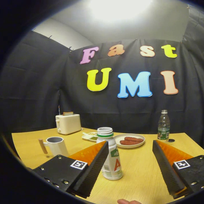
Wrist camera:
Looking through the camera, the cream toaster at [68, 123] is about 770 mm away.
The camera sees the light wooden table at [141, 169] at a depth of 207 mm.
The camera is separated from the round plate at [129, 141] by 479 mm.
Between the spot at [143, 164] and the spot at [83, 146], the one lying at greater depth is the spot at [83, 146].
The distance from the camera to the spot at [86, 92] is 1183 mm.
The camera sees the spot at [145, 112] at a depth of 801 mm.
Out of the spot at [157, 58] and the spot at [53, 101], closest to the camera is the spot at [157, 58].
